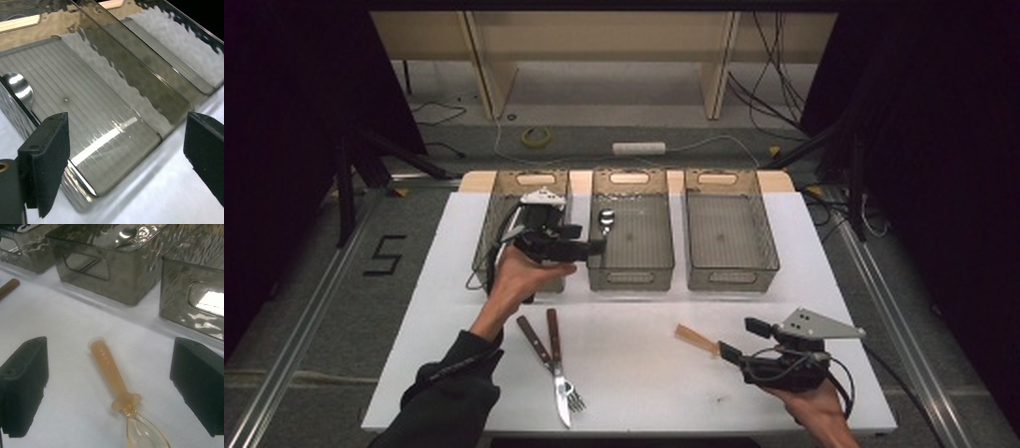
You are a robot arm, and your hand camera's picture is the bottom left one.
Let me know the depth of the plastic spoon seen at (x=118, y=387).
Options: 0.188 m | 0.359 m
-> 0.188 m
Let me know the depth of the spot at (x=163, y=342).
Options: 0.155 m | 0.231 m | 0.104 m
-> 0.231 m
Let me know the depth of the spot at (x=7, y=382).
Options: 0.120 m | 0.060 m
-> 0.060 m
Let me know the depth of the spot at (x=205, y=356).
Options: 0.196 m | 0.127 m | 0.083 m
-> 0.083 m
